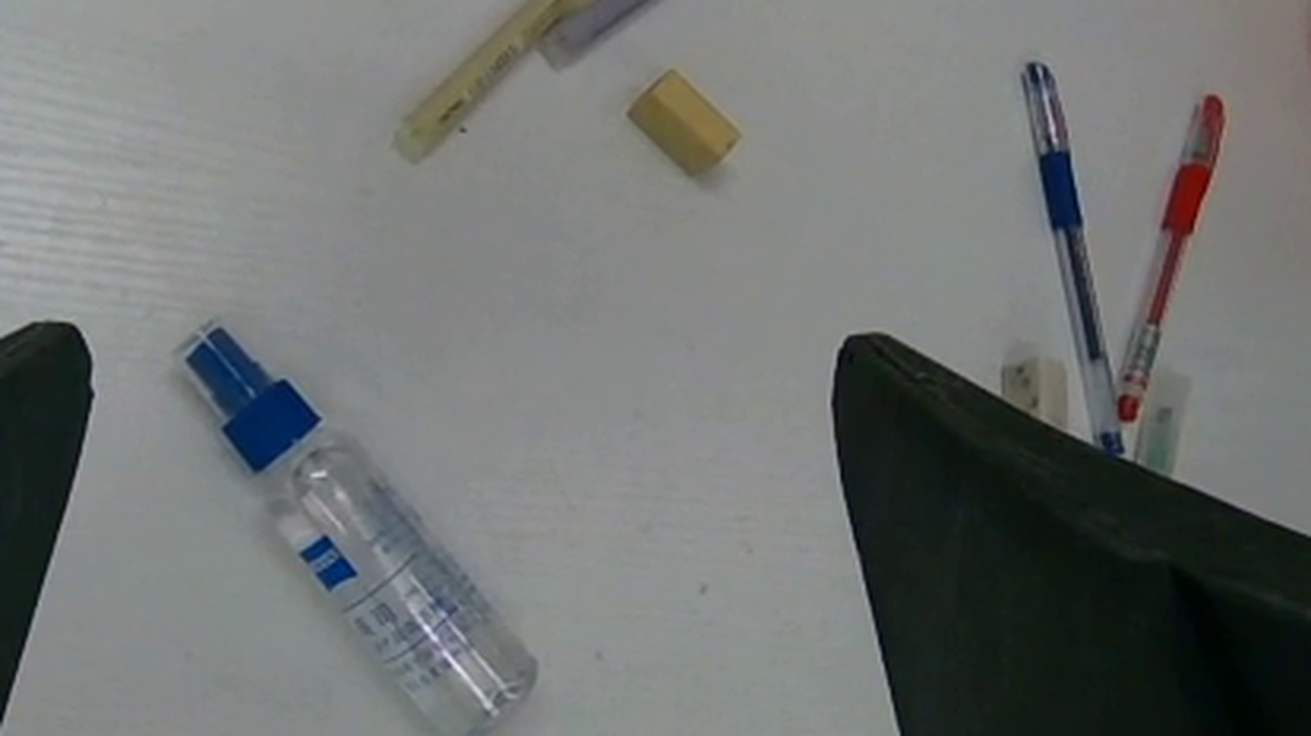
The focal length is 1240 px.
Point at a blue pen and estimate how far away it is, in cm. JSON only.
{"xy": [1040, 96], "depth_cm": 47.1}
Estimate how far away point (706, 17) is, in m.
0.435
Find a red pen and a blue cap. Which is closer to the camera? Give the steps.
Red pen: pixel (1211, 115), depth: about 49.6 cm
Blue cap: pixel (263, 415), depth: about 32.8 cm
Depths: 32.8 < 49.6
Closer: blue cap
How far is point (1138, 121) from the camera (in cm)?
48.9
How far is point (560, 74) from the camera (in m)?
0.410
